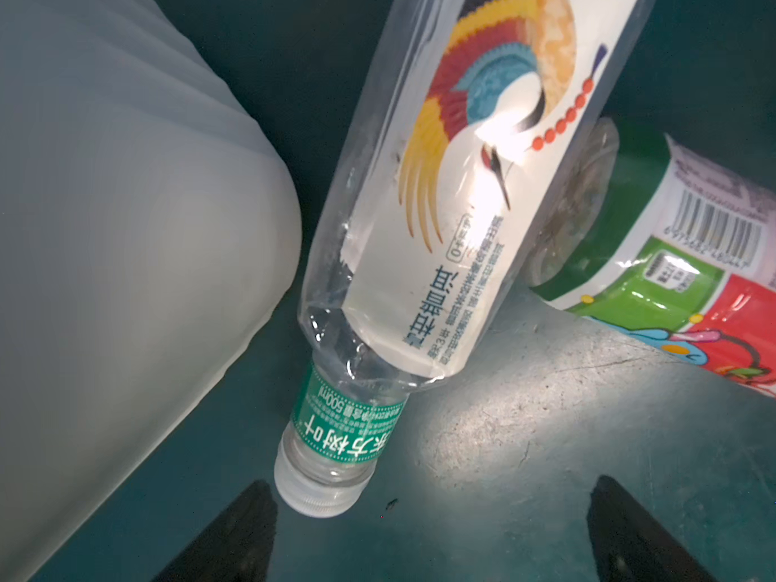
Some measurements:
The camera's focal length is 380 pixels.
Q: how much further forward from the jaw tips to the red-and-green bottle at 745,316
A: 36 millimetres
Q: How much up or down, in end-effector terms, separates the jaws' aim from the red-and-green bottle at 745,316?
A: Up: 20 millimetres
Q: How much left-right adjustment before the fingers are lined up with the red-and-green bottle at 745,316?
A: Right: 98 millimetres
